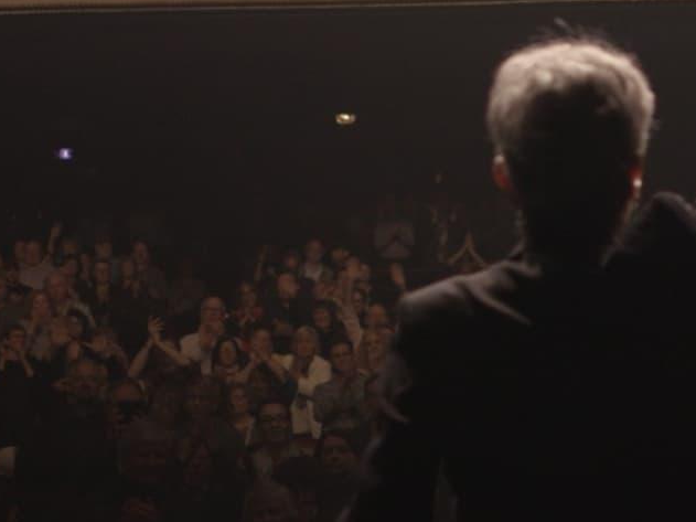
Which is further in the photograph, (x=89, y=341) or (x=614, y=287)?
(x=89, y=341)

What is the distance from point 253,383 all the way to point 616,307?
24.3 feet

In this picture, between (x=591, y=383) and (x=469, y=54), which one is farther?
(x=469, y=54)

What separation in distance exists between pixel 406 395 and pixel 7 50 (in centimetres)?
1038

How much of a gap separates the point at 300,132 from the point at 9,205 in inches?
91.3

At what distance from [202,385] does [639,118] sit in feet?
24.1

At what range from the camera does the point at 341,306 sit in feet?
32.6

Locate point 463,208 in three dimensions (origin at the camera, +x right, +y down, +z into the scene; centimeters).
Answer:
(65, -30, 1118)

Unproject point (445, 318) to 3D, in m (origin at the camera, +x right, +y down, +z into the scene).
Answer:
(0.09, 0.05, 1.78)

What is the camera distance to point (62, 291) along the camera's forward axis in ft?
32.5

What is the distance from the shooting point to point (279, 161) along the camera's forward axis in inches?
495

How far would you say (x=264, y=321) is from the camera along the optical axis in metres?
9.66

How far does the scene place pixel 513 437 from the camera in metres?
1.77

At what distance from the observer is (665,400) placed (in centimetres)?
176

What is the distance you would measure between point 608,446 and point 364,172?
35.7ft

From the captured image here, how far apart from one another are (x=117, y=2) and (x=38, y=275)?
167 cm

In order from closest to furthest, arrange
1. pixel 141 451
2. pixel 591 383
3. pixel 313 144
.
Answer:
pixel 591 383 < pixel 141 451 < pixel 313 144

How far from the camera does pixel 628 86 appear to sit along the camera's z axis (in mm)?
1820

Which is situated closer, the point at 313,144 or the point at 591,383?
the point at 591,383

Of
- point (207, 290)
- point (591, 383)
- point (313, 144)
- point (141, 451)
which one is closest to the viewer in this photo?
point (591, 383)

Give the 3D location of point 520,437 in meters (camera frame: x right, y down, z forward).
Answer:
(0.15, 0.16, 1.77)

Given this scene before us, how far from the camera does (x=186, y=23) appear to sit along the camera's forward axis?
448 inches

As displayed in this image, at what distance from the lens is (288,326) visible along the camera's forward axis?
31.9 feet
